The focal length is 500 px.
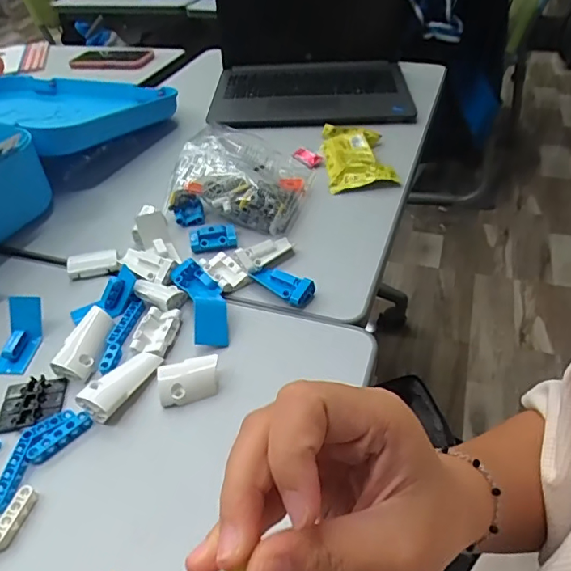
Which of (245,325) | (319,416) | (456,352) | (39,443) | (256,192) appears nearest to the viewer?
(319,416)

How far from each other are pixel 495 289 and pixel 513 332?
0.488 feet

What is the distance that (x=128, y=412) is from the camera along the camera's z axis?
395mm

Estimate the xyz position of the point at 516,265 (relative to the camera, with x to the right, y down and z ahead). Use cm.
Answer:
(64.1, -5.5, 140.0)

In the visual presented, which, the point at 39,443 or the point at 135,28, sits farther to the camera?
the point at 135,28

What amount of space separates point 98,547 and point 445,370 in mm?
1006

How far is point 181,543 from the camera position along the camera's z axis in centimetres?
33.5

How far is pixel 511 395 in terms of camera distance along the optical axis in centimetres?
112.5

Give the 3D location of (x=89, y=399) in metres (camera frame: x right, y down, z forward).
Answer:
(-0.149, 0.087, 0.384)

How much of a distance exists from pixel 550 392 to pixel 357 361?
5.91 inches

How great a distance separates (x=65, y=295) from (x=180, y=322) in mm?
127

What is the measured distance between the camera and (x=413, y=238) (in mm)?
1486

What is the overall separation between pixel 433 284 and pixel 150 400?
3.669 feet

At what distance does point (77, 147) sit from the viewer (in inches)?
25.90

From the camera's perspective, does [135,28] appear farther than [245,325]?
Yes

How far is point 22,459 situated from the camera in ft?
1.196

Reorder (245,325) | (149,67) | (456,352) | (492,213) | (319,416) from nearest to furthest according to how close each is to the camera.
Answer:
(319,416) < (245,325) < (149,67) < (456,352) < (492,213)

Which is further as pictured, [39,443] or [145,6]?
[145,6]

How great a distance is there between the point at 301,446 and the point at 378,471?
0.125 feet

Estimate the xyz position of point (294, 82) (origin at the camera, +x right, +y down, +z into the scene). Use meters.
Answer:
(0.016, -0.350, 0.868)

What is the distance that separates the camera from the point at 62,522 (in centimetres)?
33.6

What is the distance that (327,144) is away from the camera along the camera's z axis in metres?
0.690

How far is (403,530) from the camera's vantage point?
173 mm
